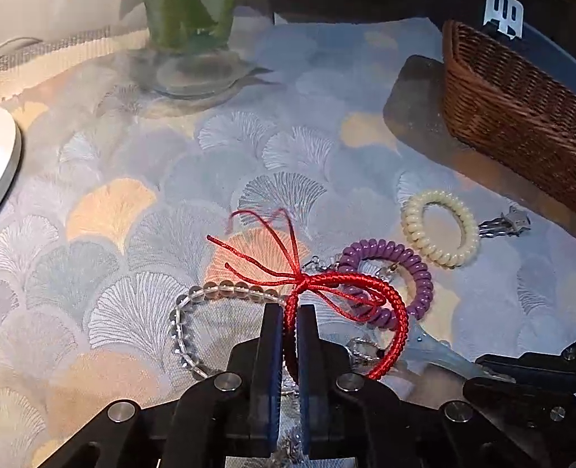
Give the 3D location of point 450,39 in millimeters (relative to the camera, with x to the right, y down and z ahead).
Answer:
(144, -172, 247)

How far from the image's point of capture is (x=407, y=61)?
1.109 feet

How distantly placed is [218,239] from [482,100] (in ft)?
0.675

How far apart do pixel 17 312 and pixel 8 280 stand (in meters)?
0.023

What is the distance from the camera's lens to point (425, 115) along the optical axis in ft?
0.932

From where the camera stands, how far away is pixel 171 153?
0.217 meters

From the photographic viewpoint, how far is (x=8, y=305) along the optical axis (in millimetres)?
144

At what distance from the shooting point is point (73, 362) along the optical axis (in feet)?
0.452

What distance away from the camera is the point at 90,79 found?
244mm

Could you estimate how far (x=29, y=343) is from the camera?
137mm

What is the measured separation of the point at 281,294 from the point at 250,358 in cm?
7.9

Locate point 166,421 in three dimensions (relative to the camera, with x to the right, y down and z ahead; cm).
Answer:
(-2.9, 4.5, 7.0)

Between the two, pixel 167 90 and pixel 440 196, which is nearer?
pixel 440 196

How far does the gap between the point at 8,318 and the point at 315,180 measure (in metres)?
0.207

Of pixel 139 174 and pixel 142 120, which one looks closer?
pixel 139 174

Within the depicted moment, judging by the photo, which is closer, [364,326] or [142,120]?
[364,326]

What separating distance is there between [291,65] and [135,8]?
0.152m

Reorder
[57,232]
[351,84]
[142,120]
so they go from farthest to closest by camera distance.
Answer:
[351,84] → [142,120] → [57,232]

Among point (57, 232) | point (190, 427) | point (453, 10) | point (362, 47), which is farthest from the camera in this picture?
point (453, 10)

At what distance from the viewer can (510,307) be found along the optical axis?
0.609 feet

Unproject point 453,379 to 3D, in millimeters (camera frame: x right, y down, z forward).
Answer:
(88, 78, 158)

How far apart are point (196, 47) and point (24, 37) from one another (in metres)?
0.192

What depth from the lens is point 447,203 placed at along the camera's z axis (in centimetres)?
22.1
